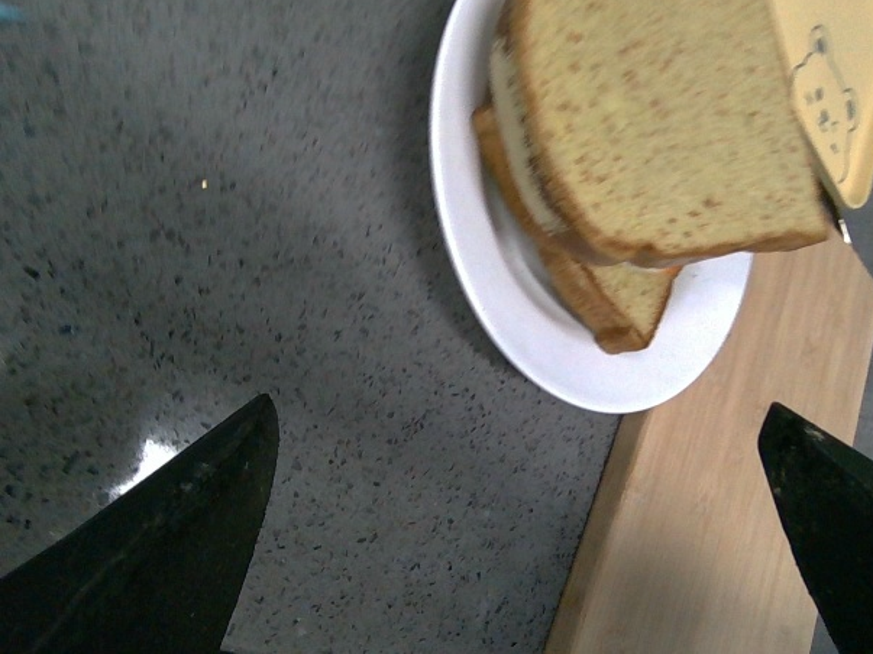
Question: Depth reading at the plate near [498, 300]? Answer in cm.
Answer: 19.7 cm

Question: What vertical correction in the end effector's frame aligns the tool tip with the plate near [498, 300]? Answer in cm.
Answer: down 2.7 cm

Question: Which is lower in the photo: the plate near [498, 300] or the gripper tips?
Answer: the gripper tips

